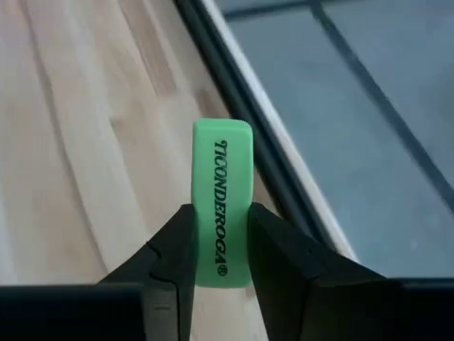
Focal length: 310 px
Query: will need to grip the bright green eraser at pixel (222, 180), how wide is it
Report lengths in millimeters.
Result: Roughly 19 mm.
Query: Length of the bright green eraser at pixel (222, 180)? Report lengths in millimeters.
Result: Roughly 55 mm.
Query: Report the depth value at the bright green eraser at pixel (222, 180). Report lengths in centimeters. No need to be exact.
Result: Roughly 10 cm.
